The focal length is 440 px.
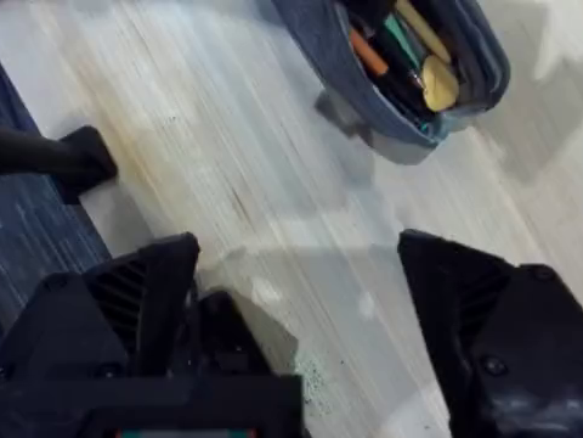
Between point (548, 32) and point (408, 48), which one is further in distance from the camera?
point (548, 32)

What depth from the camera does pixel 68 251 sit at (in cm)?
123.8

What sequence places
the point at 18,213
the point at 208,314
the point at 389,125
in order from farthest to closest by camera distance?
1. the point at 18,213
2. the point at 208,314
3. the point at 389,125

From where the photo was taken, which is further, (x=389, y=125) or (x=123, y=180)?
(x=123, y=180)

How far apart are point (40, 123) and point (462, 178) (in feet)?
1.149

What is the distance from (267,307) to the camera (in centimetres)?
37.1

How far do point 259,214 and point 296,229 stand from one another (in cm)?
3.3

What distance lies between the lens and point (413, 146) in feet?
1.197

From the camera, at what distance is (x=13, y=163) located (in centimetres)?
26.6

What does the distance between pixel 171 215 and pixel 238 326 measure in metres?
0.106

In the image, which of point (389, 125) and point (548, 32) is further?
point (548, 32)

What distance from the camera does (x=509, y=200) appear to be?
1.201ft

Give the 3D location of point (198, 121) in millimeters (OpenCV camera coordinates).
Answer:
(-76, -81, 365)

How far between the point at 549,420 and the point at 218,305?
0.290 m

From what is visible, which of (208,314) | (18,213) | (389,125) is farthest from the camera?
(18,213)

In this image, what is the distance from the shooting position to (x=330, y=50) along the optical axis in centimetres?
32.0

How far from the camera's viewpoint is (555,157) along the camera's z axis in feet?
1.196

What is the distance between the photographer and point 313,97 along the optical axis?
1.194 feet

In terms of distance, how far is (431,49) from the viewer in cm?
33.1

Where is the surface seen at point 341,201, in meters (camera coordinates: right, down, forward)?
(0.042, -0.015, 0.367)

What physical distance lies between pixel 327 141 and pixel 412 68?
8.6 centimetres

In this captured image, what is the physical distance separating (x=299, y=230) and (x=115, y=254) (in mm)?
153

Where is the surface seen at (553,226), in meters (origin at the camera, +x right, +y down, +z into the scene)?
(0.217, 0.007, 0.367)
